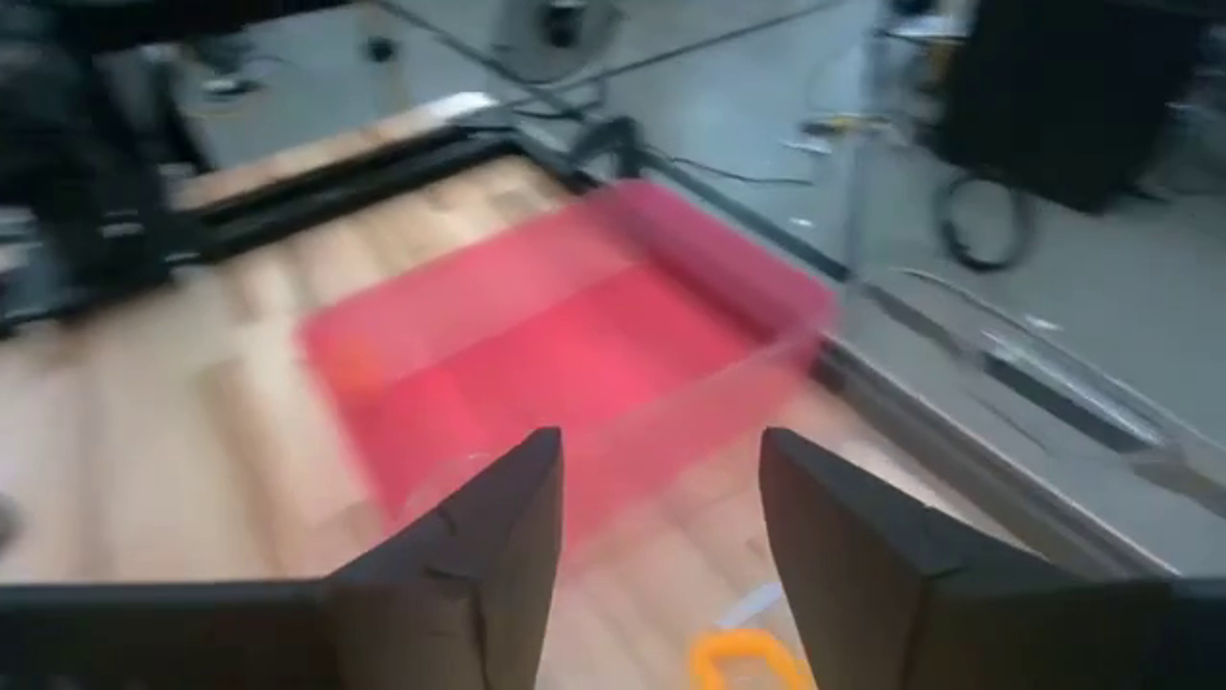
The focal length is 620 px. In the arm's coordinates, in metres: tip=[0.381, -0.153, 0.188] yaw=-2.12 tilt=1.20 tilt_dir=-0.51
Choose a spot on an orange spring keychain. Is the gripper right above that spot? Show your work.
Orange spring keychain: pixel (748, 660)
Spot straight below the gripper: below the picture
Error right in the picture: about 0.034 m
Error up in the picture: about 0.040 m
Picture right, in the arm's axes = (cos(yaw), sin(yaw)) = (cos(-2.12), sin(-2.12)) = (-0.522, -0.853)
Picture up, in the arm's axes = (-sin(yaw), cos(yaw)) = (0.853, -0.522)
Move = error right * picture right + error up * picture up = 0.034 * (-0.522, -0.853) + 0.040 * (0.853, -0.522) = (0.016, -0.050) m
Target = tip + move = (0.381, -0.153) + (0.016, -0.050) = (0.397, -0.203) m
Length of the move = sqrt(0.016^2 + (-0.050)^2) = 0.052 m
Lined up (within 0.02 m)? 0.052 >= 0.02, so no
